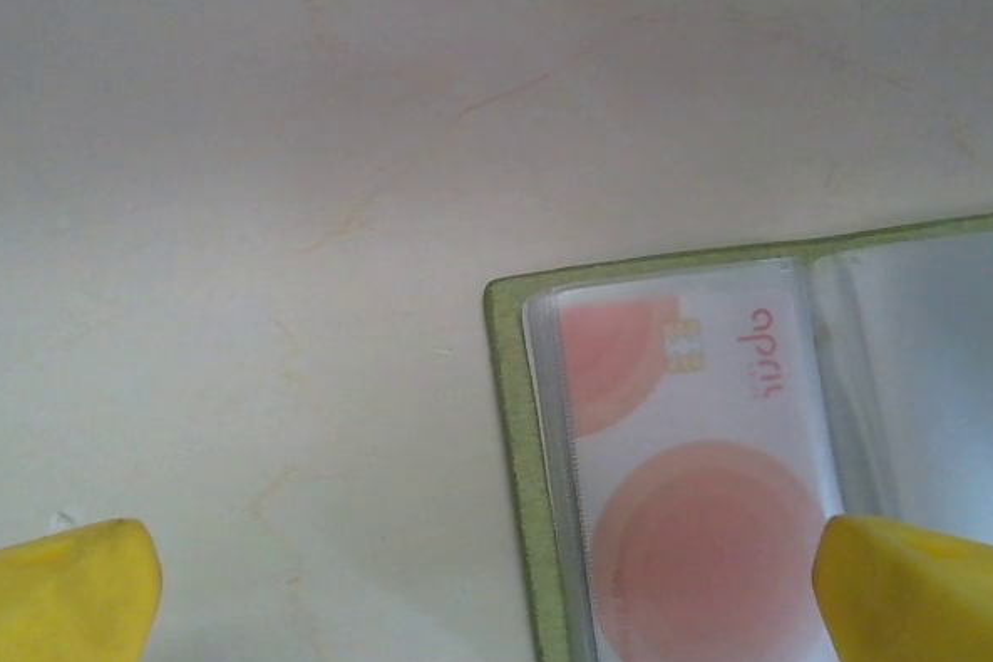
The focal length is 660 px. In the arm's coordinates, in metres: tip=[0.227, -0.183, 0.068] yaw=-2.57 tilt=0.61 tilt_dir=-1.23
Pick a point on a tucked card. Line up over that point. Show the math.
Tucked card: at (689, 493)
Going straight down, the gripper lands at: (447, 498)
Offset right in the image ≈ 0.052 m
Offset up in the image ≈ 0.001 m
Image right, in the arm's axes = (cos(yaw), sin(yaw)) = (cos(-2.57), sin(-2.57)) = (-0.841, -0.541)
Image up, in the arm's axes = (-sin(yaw), cos(yaw)) = (0.541, -0.841)
Move = offset right * image right + offset up * image up = 0.052 * (-0.841, -0.541) + 0.001 * (0.541, -0.841) = (-0.043, -0.029) m
Target = tip + move = (0.227, -0.183) + (-0.043, -0.029) = (0.184, -0.212) m
Distance to move = sqrt((-0.043)^2 + (-0.029)^2) = 0.052 m
Lined up before moving (within 0.02 m)? 0.052 >= 0.02, so no
